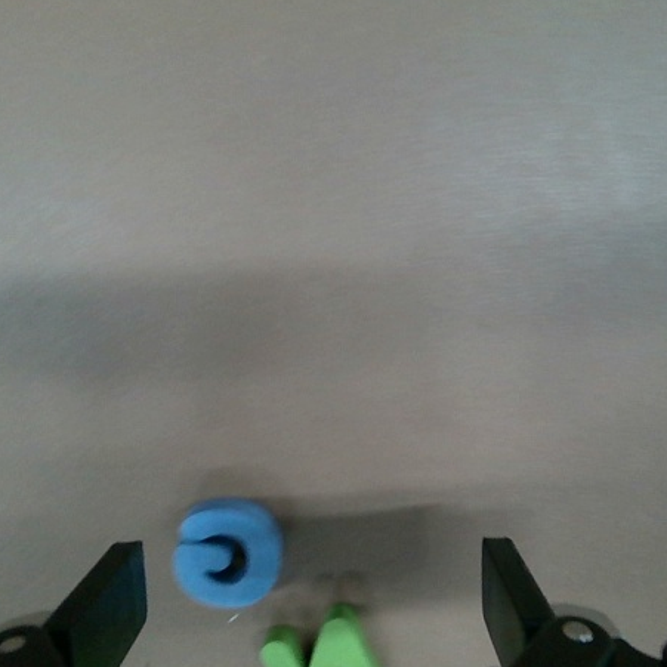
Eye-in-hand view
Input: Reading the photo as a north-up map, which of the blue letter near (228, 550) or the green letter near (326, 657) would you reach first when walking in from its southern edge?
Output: The green letter
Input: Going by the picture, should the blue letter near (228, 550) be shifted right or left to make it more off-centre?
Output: Left
